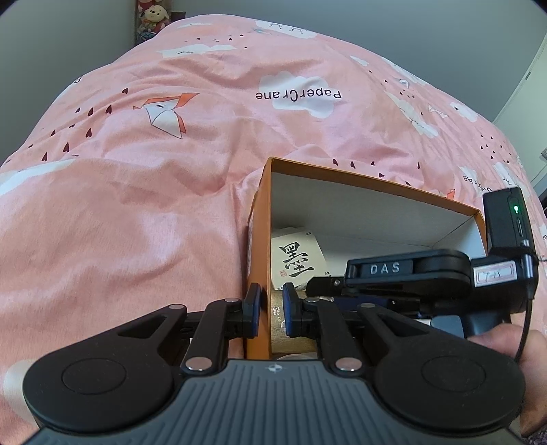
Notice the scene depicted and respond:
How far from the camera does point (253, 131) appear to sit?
0.351 metres

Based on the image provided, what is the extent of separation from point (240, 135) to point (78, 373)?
338 mm

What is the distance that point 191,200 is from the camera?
10.17 inches

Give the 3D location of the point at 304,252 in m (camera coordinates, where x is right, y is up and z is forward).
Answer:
(0.032, -0.023, 0.268)

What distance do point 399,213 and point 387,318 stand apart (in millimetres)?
219

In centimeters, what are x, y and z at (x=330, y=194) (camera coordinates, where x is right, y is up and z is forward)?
(5.5, 3.5, 24.4)

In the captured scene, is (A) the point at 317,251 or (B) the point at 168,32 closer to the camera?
(A) the point at 317,251

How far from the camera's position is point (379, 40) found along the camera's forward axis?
1.367 meters

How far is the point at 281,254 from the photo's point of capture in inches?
10.26

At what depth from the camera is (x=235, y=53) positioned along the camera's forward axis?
0.441 meters

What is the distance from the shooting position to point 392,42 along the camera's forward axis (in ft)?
4.443

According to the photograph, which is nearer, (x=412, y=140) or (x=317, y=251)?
(x=317, y=251)

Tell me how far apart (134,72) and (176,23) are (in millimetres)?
590

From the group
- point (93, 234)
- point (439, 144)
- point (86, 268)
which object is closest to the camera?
point (86, 268)

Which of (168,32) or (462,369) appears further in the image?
(168,32)

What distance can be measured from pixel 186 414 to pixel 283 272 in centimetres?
21.1

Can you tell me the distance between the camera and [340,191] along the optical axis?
0.782 feet

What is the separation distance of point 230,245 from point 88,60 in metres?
1.605

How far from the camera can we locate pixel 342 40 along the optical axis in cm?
86.8

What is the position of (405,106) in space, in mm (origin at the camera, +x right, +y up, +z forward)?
(376, 355, 600)

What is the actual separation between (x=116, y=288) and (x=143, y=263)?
3.1 centimetres

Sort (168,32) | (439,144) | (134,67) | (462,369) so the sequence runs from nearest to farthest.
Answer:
1. (462,369)
2. (134,67)
3. (439,144)
4. (168,32)

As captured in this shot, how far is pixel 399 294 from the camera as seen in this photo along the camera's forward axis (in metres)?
0.162
